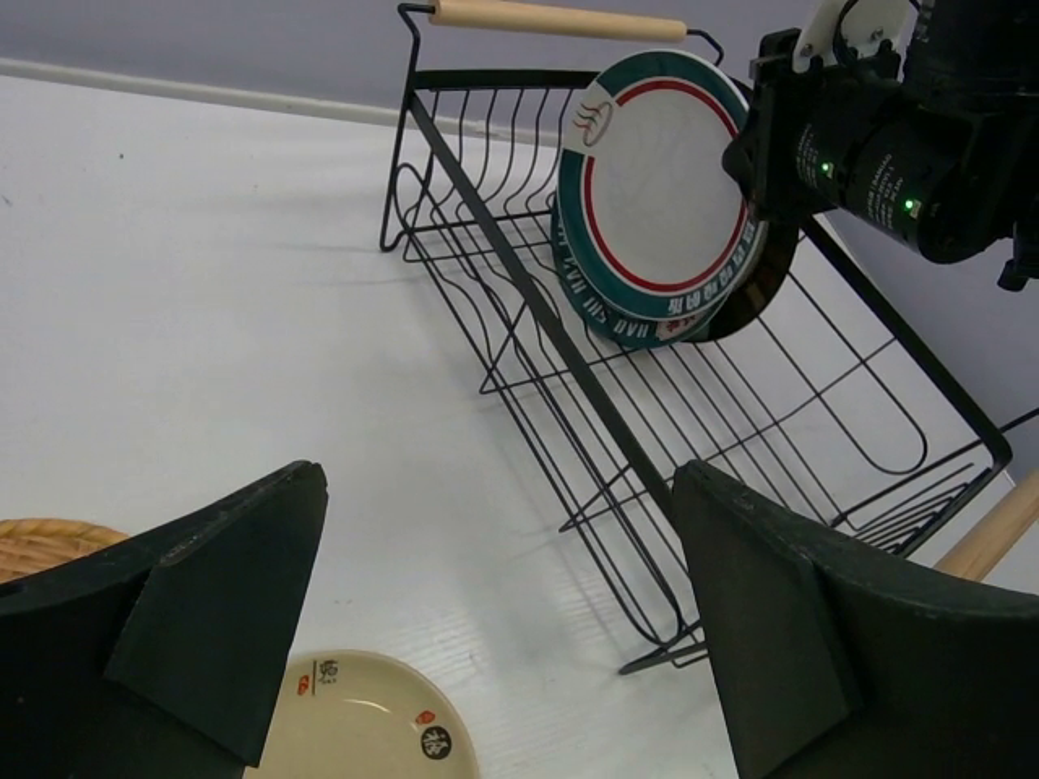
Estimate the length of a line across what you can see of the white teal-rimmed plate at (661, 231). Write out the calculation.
Physical size: about 19.9 cm
Edges: (639, 54), (673, 318)
Apparent size = sqrt((673 - 639)^2 + (318 - 54)^2) = 266 px
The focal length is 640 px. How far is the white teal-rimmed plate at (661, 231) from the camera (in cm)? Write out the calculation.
Distance = focal length * physical size / apparent size = 640 * 19.9 / 266 = 47.9 cm
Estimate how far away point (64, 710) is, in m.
0.066
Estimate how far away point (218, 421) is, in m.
0.411
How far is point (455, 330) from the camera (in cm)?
52.7
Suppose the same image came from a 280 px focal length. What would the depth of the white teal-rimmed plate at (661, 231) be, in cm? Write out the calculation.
Distance = focal length * physical size / apparent size = 280 * 19.9 / 266 = 20.9 cm
